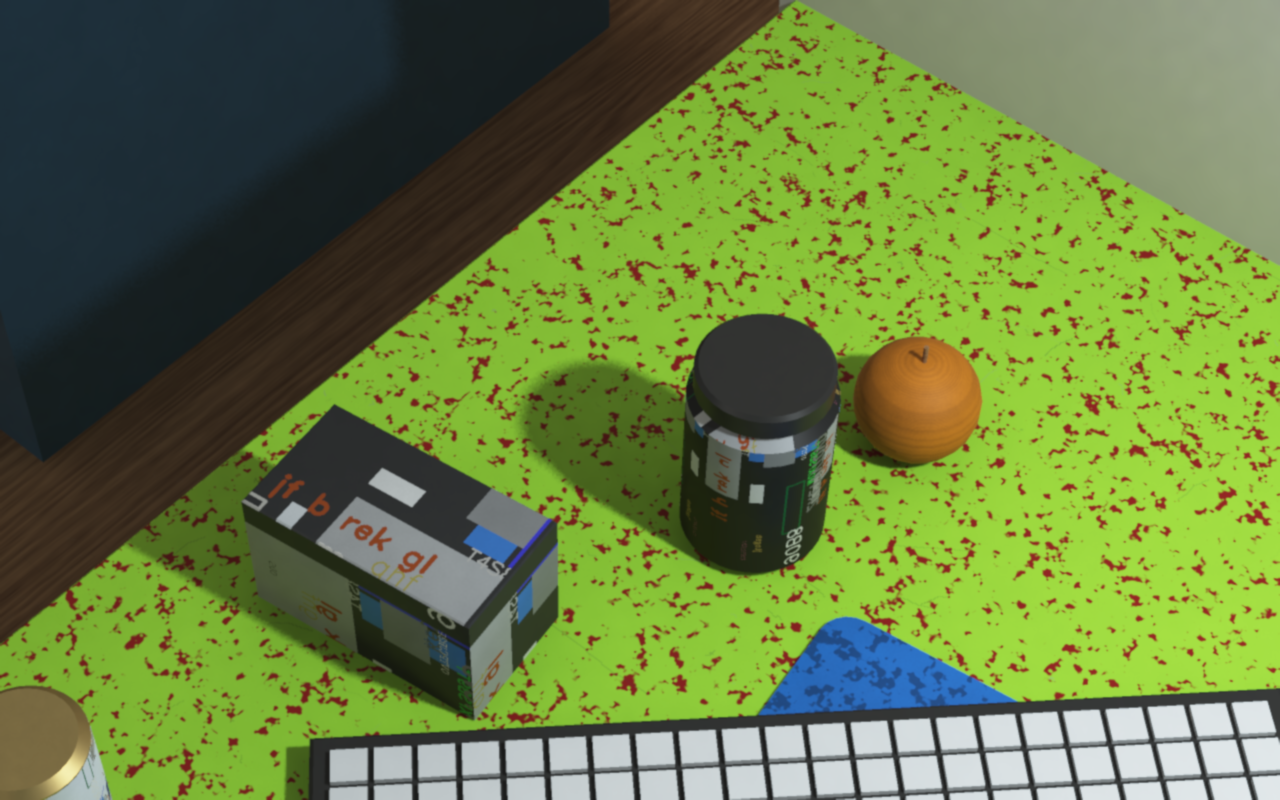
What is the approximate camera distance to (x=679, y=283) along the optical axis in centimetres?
122.5

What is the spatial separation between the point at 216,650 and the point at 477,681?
0.129m

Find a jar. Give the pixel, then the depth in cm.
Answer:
(758,442), 103.0 cm

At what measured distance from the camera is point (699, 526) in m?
1.092

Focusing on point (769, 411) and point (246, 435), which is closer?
point (769, 411)

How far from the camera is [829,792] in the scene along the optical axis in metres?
1.010

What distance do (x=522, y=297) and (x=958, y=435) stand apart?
24.4cm

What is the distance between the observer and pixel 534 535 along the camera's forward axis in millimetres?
1026

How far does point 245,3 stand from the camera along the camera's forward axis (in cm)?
193.9

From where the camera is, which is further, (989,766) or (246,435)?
(246,435)

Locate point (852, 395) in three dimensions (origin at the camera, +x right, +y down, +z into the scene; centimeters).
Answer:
(10.7, -0.2, 117.9)

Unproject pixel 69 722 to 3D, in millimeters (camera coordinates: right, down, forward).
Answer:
(-217, 123, 891)

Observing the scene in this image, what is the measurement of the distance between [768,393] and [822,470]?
56mm

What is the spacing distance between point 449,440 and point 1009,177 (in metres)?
0.351

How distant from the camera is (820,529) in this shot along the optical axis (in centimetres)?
110.7

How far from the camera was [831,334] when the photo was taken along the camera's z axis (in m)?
1.204

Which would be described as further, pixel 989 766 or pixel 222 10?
pixel 222 10

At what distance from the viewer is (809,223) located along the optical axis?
4.118ft
